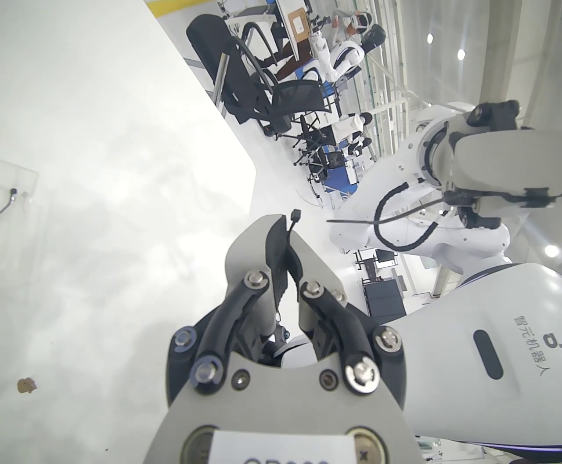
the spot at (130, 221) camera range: 25.5 centimetres
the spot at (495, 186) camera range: 9.4 centimetres
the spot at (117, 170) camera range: 25.6 centimetres
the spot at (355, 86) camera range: 531.6 centimetres
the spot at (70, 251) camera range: 19.3 centimetres
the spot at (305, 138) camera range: 398.0 centimetres
